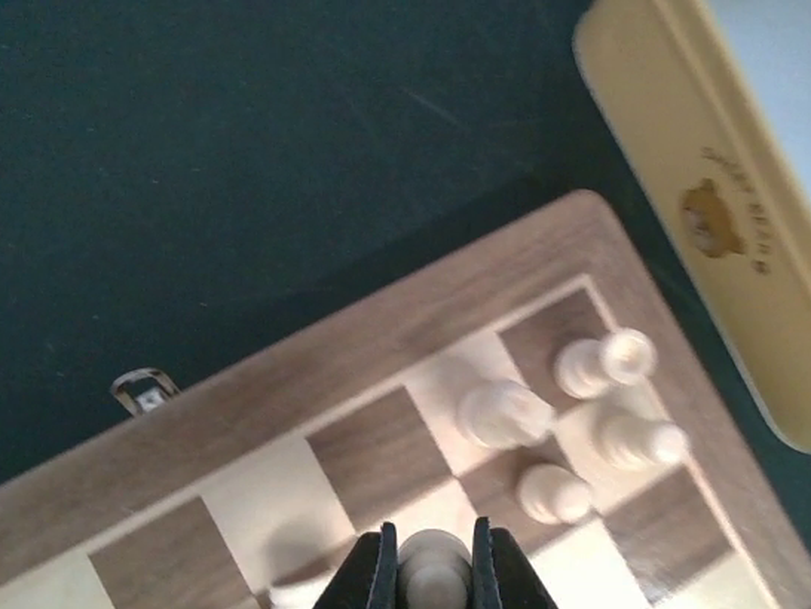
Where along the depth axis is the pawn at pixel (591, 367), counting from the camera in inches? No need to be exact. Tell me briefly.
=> 6 inches or so.
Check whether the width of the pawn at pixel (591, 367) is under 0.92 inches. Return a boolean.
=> True
